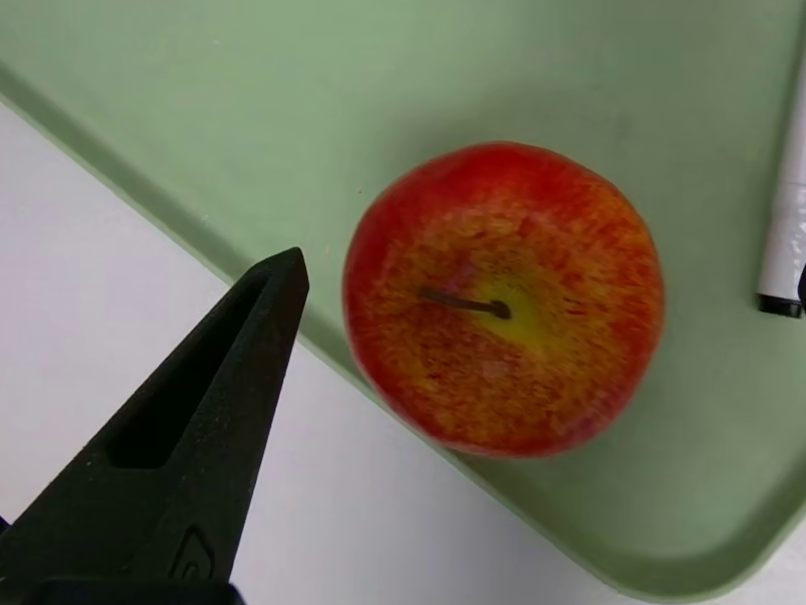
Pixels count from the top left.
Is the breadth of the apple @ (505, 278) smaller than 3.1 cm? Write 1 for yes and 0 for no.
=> 0
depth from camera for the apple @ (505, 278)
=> Approx. 14.4 cm.
